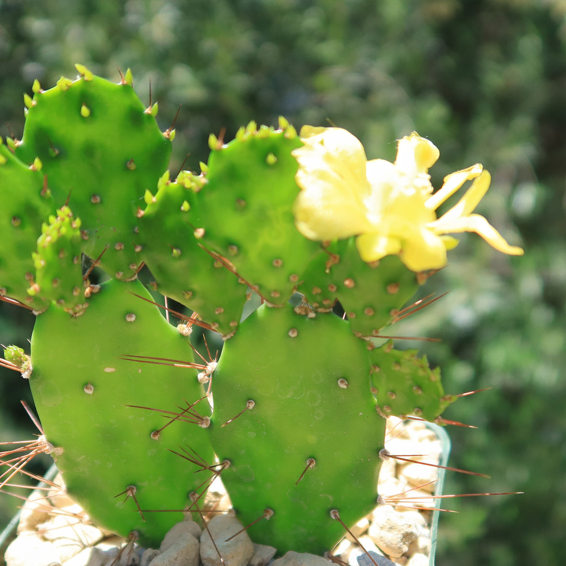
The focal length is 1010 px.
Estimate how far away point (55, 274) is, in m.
0.19
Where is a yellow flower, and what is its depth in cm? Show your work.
Location: (386, 200)
Edge pixels: (296, 174), (523, 252)
Apparent span = sqrt((523 - 296)^2 + (252 - 174)^2) = 240 px
Real span ≈ 4.2 cm
Distance = focal length * real span / apparent span = 1010 * 4.2 / 240 = 17.7 cm
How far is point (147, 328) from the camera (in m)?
0.21
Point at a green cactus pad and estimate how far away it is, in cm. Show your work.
Location: (106, 418)
Edge pixels: (94, 297), (152, 544)
Apparent span = sqrt((152 - 94)^2 + (544 - 297)^2) = 254 px
Real span ≈ 5.2 cm
Distance = focal length * real span / apparent span = 1010 * 5.2 / 254 = 20.7 cm
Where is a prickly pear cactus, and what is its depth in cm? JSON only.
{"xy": [231, 276], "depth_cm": 19.7}
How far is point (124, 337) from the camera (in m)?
0.21
